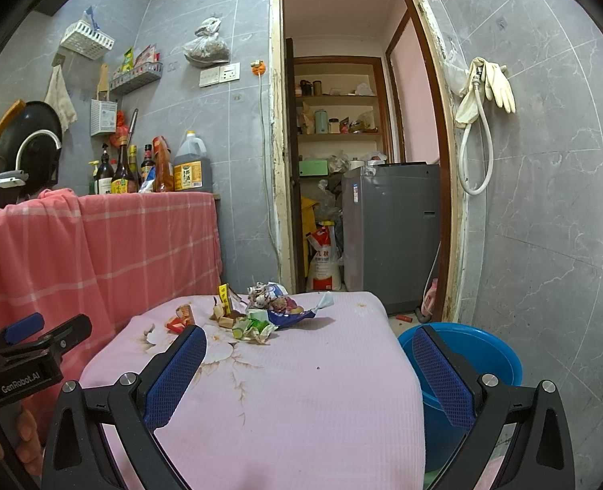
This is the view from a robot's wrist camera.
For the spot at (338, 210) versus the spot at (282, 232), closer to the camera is the spot at (282, 232).
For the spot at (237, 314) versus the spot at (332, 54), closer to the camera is the spot at (237, 314).
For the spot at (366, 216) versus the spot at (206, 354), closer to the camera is the spot at (206, 354).
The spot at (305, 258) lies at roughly 1.83 m from the camera.
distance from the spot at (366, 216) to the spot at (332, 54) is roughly 1.73 m
